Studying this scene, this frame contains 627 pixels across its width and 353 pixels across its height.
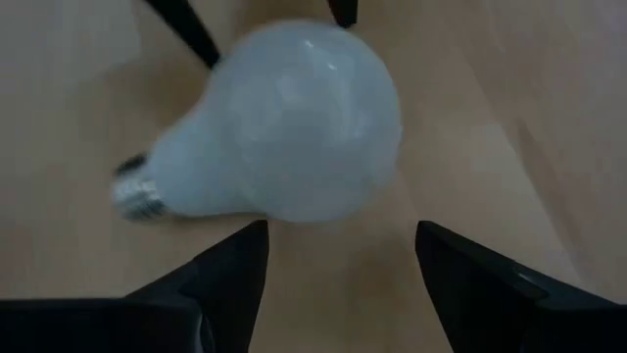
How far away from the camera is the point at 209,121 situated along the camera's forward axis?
84mm

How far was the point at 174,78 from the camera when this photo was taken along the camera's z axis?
0.437 feet

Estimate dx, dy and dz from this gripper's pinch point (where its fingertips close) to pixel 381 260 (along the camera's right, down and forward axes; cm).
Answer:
(1.1, 0.9, 0.2)

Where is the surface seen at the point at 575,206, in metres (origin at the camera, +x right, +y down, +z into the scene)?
(0.088, 0.009, 0.109)

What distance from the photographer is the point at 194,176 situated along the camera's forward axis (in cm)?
8.8

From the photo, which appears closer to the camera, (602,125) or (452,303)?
(452,303)

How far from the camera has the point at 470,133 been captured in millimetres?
118

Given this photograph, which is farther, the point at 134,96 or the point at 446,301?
the point at 134,96

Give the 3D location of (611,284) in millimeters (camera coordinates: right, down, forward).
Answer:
(95, 34, 103)

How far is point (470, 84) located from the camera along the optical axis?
121mm

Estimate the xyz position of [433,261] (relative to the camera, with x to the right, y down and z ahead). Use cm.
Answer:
(3.4, 2.4, 9.6)

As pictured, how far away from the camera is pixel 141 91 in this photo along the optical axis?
13.3 centimetres

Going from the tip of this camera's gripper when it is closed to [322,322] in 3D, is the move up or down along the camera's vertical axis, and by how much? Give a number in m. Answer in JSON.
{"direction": "down", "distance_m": 0.030}

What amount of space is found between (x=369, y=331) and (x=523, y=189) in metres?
0.073

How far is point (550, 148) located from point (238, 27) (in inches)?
5.13

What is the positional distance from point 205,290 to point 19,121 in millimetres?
138

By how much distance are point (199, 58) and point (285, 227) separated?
0.205ft

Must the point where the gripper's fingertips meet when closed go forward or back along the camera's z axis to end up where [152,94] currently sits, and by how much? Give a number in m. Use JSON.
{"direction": "forward", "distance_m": 0.023}

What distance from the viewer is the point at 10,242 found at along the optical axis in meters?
0.125

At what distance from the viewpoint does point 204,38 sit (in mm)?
93

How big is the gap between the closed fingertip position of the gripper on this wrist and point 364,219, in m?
0.009

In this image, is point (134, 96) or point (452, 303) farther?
point (134, 96)

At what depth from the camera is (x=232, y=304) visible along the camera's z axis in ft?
0.241

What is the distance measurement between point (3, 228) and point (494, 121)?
194mm

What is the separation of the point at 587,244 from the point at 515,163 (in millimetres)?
35
